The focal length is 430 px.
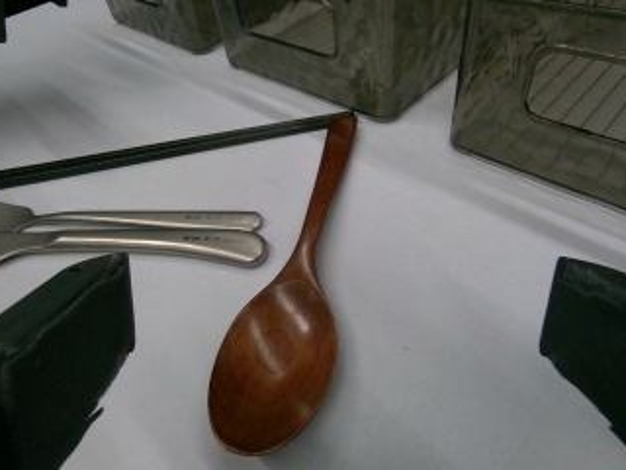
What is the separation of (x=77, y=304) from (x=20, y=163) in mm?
260

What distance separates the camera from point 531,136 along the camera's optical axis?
0.629 feet

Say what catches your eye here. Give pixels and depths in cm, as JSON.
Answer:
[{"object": "brown wooden spoon", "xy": [280, 361], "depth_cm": 14.7}]

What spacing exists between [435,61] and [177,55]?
0.688ft

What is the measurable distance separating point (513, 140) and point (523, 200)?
0.094ft

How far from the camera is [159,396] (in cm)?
15.1

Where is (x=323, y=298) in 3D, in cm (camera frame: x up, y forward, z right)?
(-2.4, 16.0, 0.4)

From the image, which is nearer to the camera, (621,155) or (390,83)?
(621,155)

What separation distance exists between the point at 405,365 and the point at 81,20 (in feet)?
1.55

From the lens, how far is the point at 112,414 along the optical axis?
0.484ft

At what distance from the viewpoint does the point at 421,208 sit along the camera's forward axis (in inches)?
7.76

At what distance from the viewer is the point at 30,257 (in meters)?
0.21

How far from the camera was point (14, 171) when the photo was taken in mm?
255

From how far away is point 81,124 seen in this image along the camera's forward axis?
0.946 ft

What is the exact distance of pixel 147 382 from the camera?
155 millimetres

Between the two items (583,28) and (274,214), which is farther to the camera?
(274,214)

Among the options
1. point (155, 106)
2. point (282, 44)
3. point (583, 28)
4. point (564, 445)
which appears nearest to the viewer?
point (564, 445)

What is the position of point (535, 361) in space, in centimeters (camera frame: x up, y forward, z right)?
(-4.2, 14.5, 7.4)
